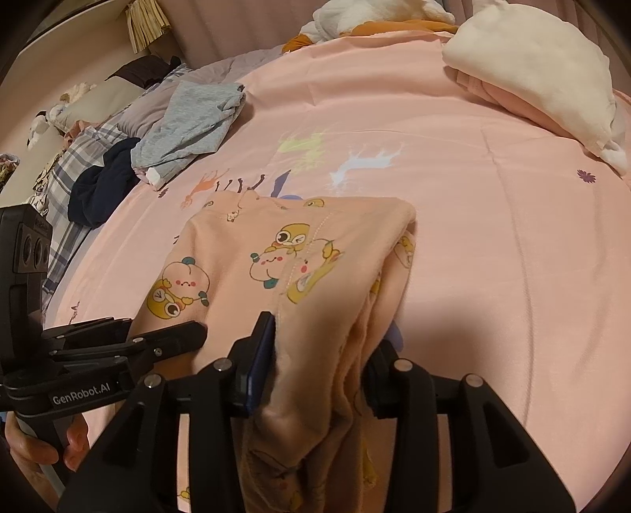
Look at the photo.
Give the 3D distance separating the spot at (228,106) and the spot at (300,367). I need it in mm. Leave out the unit.

456

Give the 3D distance separating the spot at (273,368) and the spot at (357,118). I need it in mm. Leave out the unit.

301

Give the 3D distance separating the spot at (328,92) and the spot at (342,385). I need it in mm. Leave out the unit.

402

If I'm looking through this camera, how far away is the spot at (300,367)? I need it in mm. Leave out the unit.

84

camera to the spot at (406,180) distance pls
I need it in mm. Leave out the unit.

184

Which is further off, the spot at (342,385) or the spot at (357,118)?

spot at (357,118)

Depth estimate for the spot at (273,368), please. I need it in mm. Leave out the unit.

91

